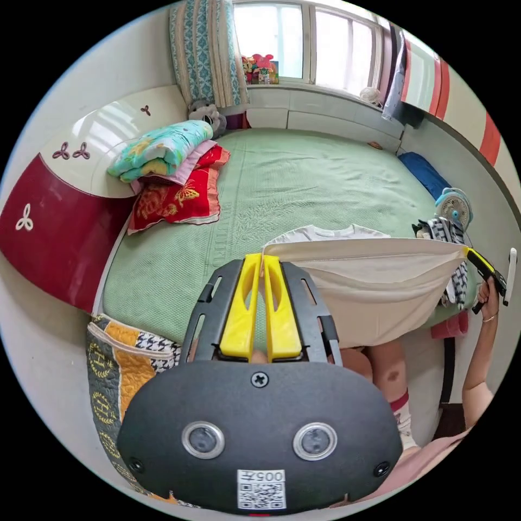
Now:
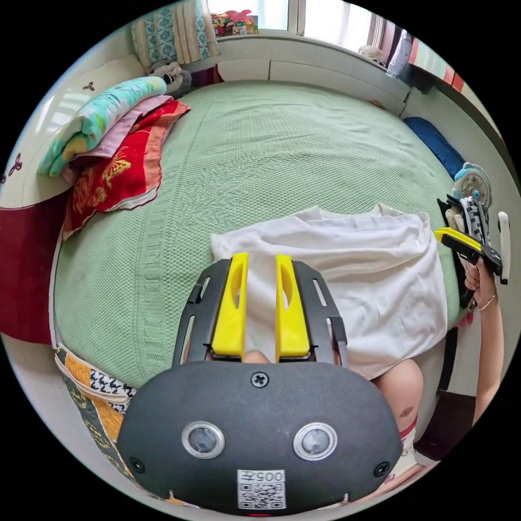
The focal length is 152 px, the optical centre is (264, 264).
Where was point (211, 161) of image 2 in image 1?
[254, 203]
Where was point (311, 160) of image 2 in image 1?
[314, 206]
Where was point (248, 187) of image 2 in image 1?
[278, 221]
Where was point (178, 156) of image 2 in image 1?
[230, 194]
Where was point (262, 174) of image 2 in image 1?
[285, 214]
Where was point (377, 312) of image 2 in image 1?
[354, 294]
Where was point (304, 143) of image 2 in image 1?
[311, 193]
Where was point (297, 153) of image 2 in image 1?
[306, 201]
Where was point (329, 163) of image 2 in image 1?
[325, 207]
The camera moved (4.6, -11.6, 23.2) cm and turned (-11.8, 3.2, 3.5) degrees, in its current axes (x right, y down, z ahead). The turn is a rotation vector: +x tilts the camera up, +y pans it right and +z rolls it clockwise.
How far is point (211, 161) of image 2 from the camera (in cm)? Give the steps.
In image 1: (254, 203)
Lens distortion: too large to triangulate
Estimated depth ~ 35.3 cm
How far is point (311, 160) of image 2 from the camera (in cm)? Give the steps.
In image 1: (314, 206)
Lens distortion: too large to triangulate
Estimated depth ~ 34.5 cm
